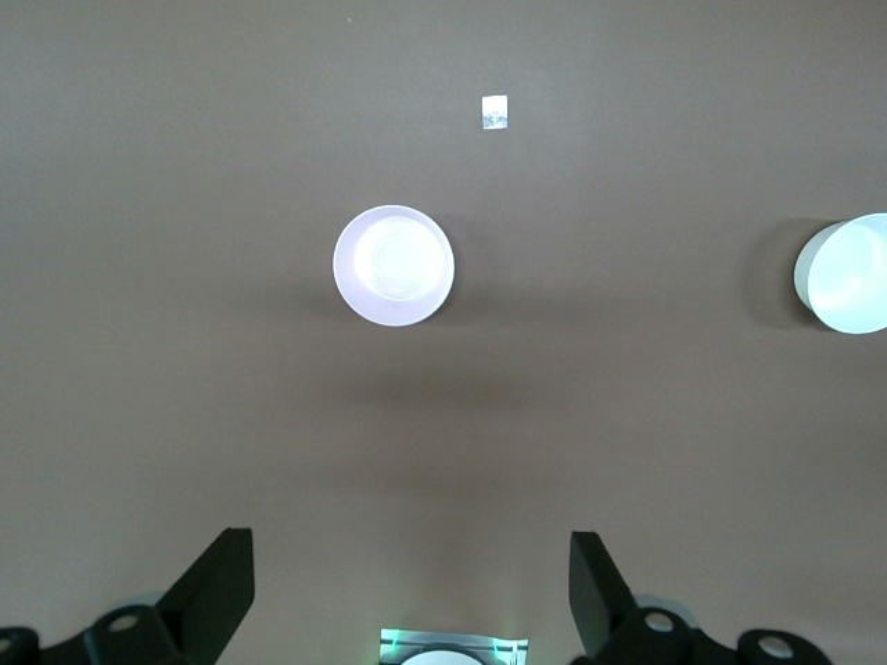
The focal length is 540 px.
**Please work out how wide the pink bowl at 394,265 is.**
About 12.4 cm.

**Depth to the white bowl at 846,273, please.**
About 55.1 cm.

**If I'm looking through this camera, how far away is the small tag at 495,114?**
About 52.6 cm.

